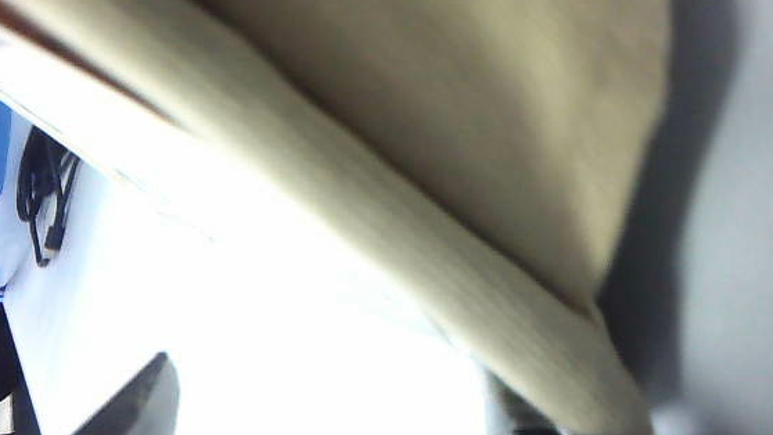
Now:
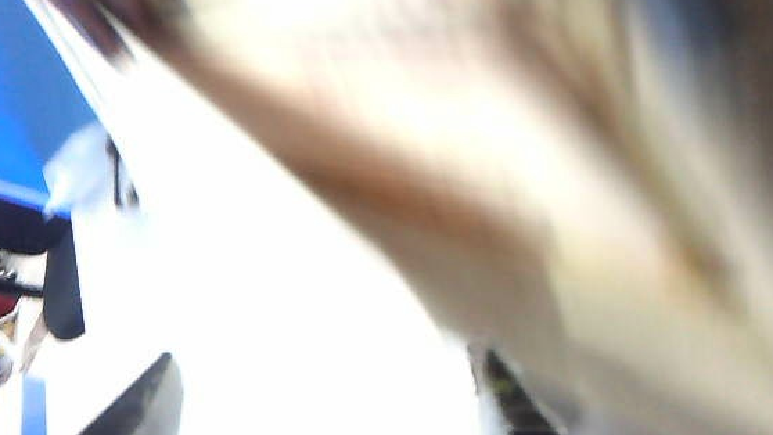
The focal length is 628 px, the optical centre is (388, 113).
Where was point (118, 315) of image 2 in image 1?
[56, 357]
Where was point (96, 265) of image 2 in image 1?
[30, 329]
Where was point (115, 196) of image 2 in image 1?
[37, 255]
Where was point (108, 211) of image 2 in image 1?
[35, 275]
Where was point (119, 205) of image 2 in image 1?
[43, 262]
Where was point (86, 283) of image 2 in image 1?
[24, 350]
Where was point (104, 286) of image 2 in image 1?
[40, 341]
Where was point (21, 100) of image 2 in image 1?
out of view
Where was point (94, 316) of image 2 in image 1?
[36, 374]
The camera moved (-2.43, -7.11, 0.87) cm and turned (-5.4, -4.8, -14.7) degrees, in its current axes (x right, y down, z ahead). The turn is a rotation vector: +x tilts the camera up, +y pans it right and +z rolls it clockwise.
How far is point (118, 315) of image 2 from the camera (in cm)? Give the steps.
In image 1: (56, 357)
Lens distortion: small
Without the rotation = (56, 357) rotated by (5.4, 4.8, 14.7) degrees = (88, 205)
Parallax in y = 205 − 315 = -110 px
Pixels from centre = 205 − 113 = 92 px
Depth = (focal length × move down − pixels from centre × move ahead) ÷ parallax = (628 × (-7.11) − 92 × 0.87) ÷ (-110) = (-4465.08 − 80.04) ÷ (-110) = -4545.12 ÷ (-110) = 41.3 cm
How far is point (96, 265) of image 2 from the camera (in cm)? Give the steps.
In image 1: (30, 329)
Lens distortion: small
Without the rotation = (30, 329) rotated by (5.4, 4.8, 14.7) degrees = (70, 173)
Parallax in y = 173 − 265 = -92 px
Pixels from centre = 173 − 113 = 60 px
Depth = (focal length × move down − pixels from centre × move ahead) ÷ parallax = (628 × (-7.11) − 60 × 0.87) ÷ (-92) = (-4465.08 − 52.2) ÷ (-92) = -4517.28 ÷ (-92) = 49.1 cm
